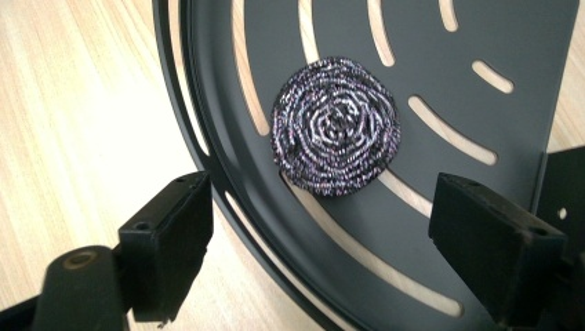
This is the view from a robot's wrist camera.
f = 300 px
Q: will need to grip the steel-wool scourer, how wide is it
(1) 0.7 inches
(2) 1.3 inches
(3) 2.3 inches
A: (3)
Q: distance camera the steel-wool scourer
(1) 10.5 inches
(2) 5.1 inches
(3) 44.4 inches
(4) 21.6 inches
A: (2)
